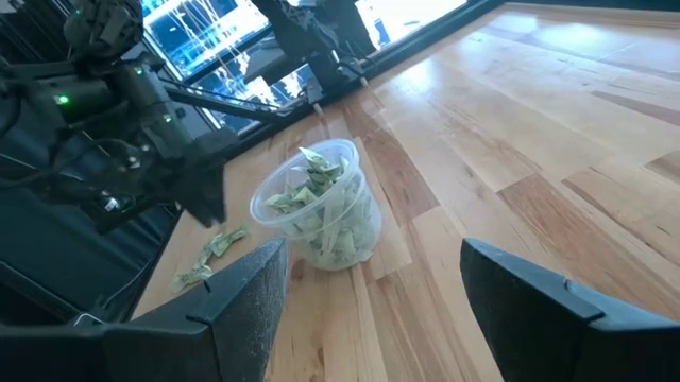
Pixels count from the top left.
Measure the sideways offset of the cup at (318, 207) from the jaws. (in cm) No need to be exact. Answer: 3 cm to the left
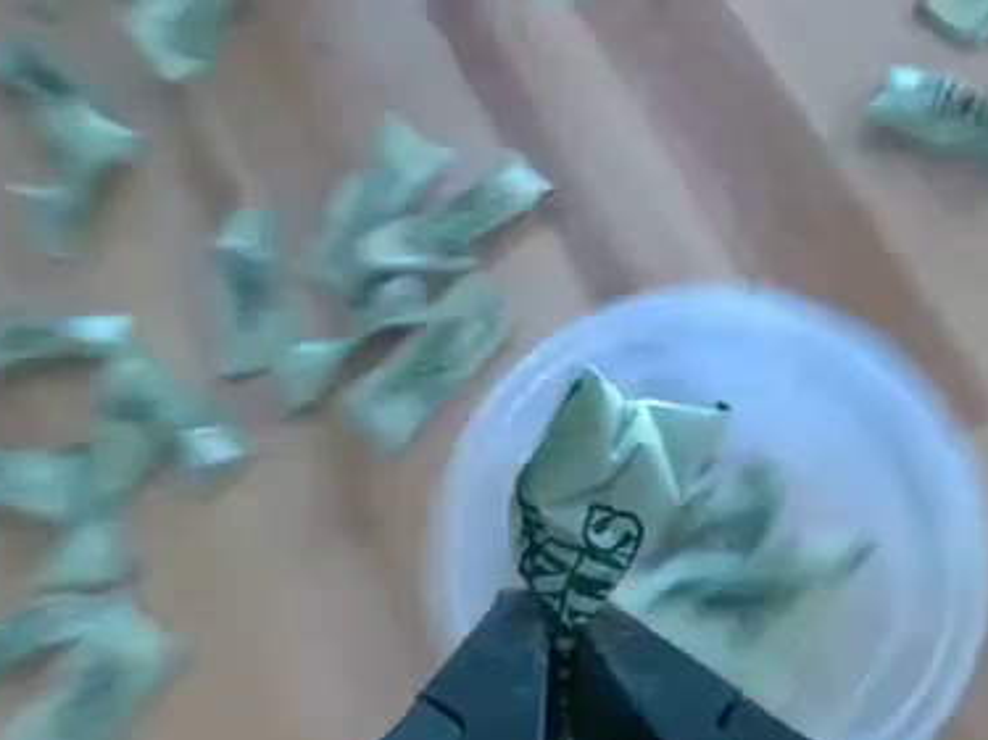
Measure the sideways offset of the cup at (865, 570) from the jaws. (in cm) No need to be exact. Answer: 10 cm to the right
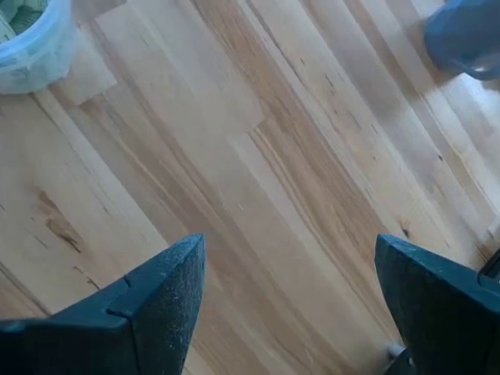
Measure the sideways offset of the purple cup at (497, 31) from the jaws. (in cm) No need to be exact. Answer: 19 cm to the right
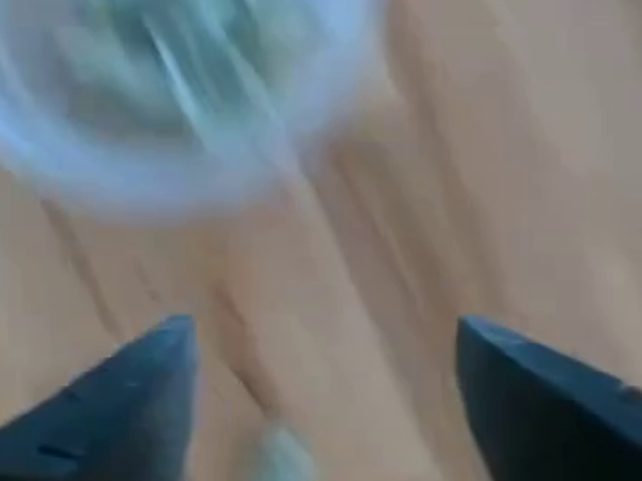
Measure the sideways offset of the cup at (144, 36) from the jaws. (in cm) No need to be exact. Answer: 6 cm to the left
